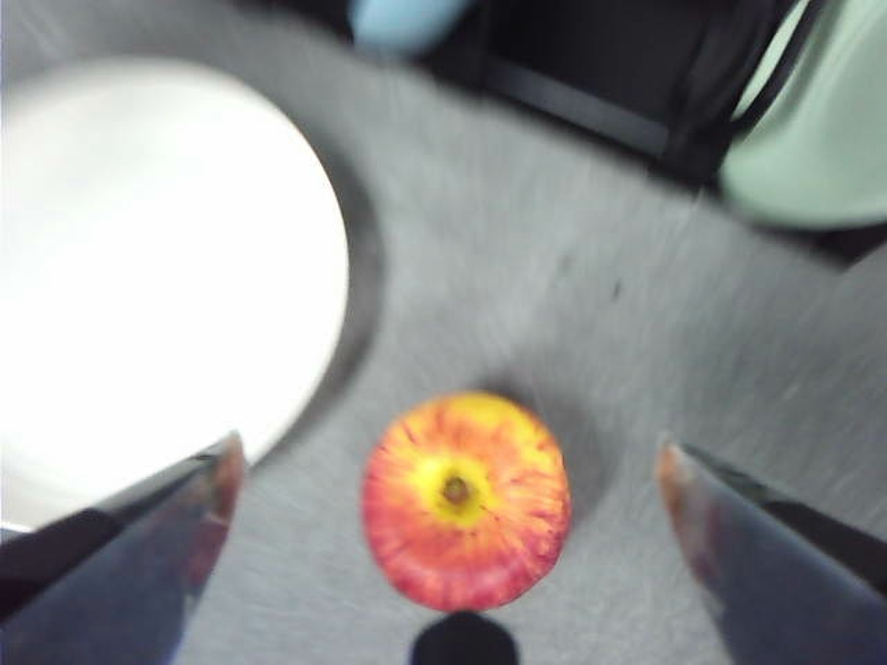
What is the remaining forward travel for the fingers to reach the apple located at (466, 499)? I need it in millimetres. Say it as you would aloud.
Forty-four millimetres.
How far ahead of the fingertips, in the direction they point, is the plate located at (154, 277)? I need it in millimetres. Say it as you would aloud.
One hundred fifty-four millimetres.
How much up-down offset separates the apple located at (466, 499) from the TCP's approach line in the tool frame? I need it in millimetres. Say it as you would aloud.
Down: forty-five millimetres.
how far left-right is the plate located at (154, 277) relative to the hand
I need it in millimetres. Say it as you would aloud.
Left: one hundred thirty-three millimetres.
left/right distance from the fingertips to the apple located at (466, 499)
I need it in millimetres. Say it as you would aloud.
Right: four millimetres.
